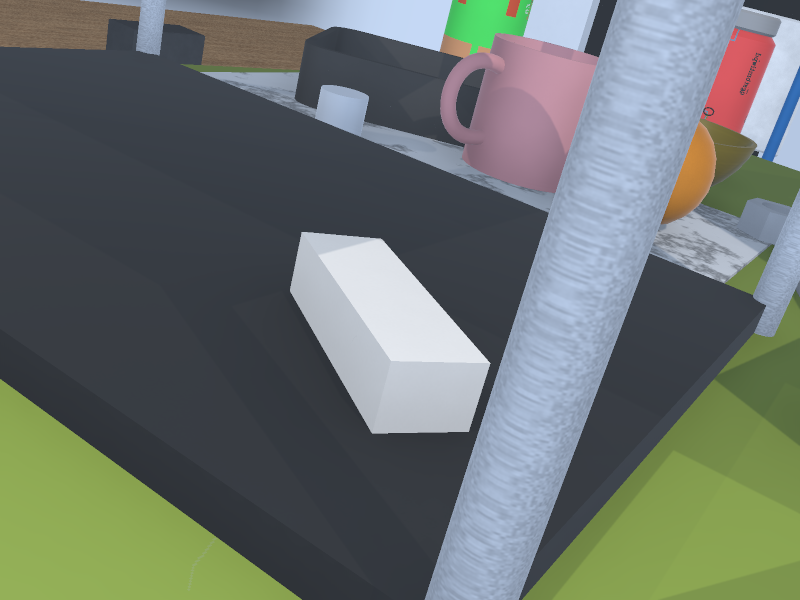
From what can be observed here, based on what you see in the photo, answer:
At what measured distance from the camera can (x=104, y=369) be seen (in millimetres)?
221

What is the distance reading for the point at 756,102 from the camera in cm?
210.8

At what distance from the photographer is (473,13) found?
81.5 centimetres

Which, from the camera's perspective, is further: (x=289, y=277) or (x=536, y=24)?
(x=536, y=24)

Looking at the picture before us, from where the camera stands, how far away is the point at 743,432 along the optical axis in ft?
1.02

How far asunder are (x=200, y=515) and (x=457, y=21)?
0.71 meters

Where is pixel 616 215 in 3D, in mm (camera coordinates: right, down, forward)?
(31, -12, 121)

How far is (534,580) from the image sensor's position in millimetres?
204

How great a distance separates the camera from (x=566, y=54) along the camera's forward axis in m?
0.60

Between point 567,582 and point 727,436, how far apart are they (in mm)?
121

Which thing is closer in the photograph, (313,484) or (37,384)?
(313,484)

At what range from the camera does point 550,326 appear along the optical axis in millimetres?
130

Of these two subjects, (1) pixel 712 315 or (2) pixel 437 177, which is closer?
(1) pixel 712 315

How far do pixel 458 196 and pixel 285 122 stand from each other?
0.12m

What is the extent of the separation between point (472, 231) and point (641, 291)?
0.266 feet

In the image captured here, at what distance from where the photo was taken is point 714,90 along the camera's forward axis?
69.9 cm

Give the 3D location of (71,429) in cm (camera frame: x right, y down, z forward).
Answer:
(-8.4, 3.3, 21.8)
